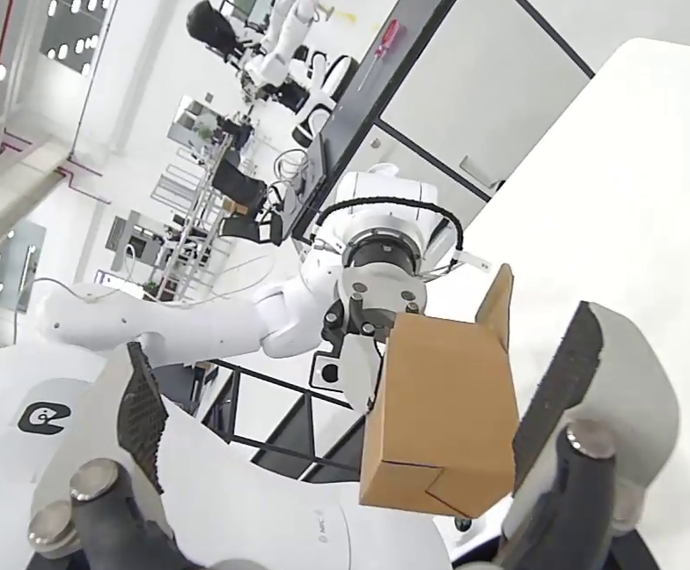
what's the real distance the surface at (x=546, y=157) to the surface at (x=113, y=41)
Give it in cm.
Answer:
643.2cm
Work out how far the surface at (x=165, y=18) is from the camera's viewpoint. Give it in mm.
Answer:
5487mm
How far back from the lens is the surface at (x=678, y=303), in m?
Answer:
0.455m
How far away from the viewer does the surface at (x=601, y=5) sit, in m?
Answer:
1.820m
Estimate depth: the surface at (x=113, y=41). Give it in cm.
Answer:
552.8cm
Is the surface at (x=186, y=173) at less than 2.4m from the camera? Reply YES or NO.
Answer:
NO
